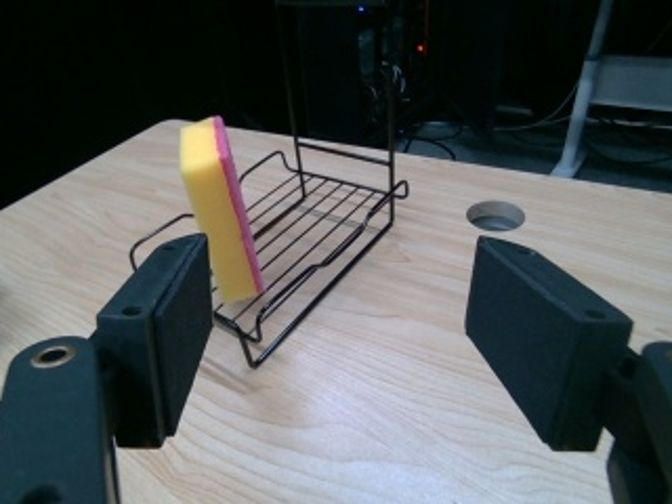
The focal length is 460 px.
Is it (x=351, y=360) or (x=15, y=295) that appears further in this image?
(x=15, y=295)

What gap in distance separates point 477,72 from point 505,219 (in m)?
1.319

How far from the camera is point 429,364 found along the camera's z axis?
306 mm

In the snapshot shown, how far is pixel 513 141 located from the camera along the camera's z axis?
1.918 m

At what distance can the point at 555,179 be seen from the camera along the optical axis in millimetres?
461

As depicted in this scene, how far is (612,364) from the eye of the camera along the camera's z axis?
0.239 feet

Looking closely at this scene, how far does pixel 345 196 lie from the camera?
482 millimetres

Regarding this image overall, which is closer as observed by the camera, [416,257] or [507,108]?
[416,257]

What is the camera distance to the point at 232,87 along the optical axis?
1421 mm

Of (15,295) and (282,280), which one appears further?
(15,295)

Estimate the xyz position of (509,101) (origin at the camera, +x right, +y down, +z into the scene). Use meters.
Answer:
(0.768, -0.670, 2.087)

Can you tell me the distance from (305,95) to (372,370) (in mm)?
1415

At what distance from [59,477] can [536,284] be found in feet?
0.248

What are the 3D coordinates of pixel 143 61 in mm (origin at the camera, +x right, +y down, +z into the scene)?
(-470, -466, 1081)

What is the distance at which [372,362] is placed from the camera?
0.311m

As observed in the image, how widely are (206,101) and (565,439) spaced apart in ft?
4.594

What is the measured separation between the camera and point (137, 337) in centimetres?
6.7
